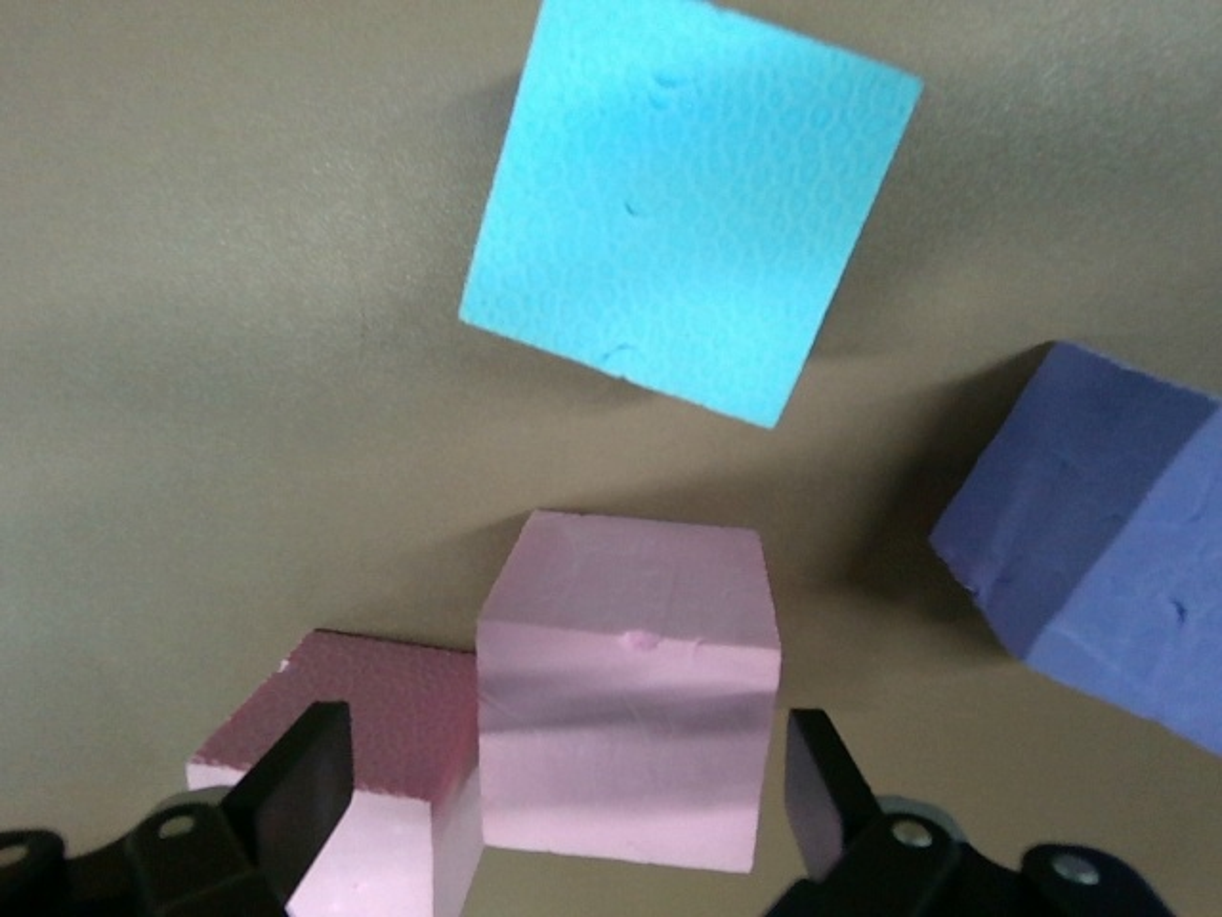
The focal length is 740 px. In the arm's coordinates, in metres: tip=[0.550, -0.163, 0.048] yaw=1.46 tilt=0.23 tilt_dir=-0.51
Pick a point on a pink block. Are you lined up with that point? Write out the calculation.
Pink block: pixel (631, 698)
Spot straight below the gripper: (570, 746)
Offset right in the picture ≈ 0.014 m
Offset up in the picture ≈ 0.017 m
Picture right, in the arm's axes = (cos(yaw), sin(yaw)) = (cos(1.46), sin(1.46)) = (0.111, 0.994)
Picture up, in the arm's axes = (-sin(yaw), cos(yaw)) = (-0.994, 0.111)
Move = offset right * picture right + offset up * picture up = 0.014 * (0.111, 0.994) + 0.017 * (-0.994, 0.111) = (-0.015, 0.016) m
Goal = tip + move = (0.550, -0.163) + (-0.015, 0.016) = (0.535, -0.147) m
Length of the move = sqrt((-0.015)^2 + 0.016^2) = 0.022 m
Lined up (within 0.02 m)? 0.022 >= 0.02, so no
